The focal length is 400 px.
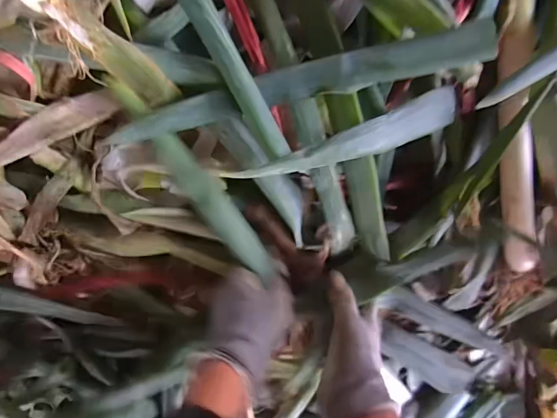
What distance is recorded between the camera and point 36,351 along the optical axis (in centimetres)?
47.0

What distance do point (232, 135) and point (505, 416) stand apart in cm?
51.7

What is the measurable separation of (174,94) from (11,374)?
1.363ft

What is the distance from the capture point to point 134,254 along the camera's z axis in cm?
40.4

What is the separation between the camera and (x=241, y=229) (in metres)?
0.388

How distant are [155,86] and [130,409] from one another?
34.8 centimetres

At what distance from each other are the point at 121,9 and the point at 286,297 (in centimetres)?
29.0

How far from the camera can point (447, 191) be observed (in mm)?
421

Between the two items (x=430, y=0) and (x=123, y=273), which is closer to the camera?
(x=430, y=0)

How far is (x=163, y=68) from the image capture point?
0.338m

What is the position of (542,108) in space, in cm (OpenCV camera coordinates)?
(26.3, -10.0, 39.2)

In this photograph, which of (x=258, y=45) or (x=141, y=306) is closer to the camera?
(x=258, y=45)

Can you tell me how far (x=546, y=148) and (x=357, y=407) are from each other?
31.9cm

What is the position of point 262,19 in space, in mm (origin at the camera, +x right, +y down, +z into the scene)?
(-14, -170, 354)

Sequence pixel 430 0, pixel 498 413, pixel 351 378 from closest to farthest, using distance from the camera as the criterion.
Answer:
1. pixel 430 0
2. pixel 351 378
3. pixel 498 413

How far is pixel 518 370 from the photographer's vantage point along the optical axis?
1.710 feet

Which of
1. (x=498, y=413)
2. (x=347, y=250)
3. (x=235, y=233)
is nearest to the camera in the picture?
(x=235, y=233)

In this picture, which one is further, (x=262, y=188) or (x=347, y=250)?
(x=347, y=250)

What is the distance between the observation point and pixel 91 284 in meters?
0.453

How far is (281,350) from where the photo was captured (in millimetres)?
482

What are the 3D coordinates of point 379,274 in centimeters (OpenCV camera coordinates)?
(10.4, 6.8, 41.0)

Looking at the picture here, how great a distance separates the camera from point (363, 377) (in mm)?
340

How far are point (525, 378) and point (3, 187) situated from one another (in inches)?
25.35
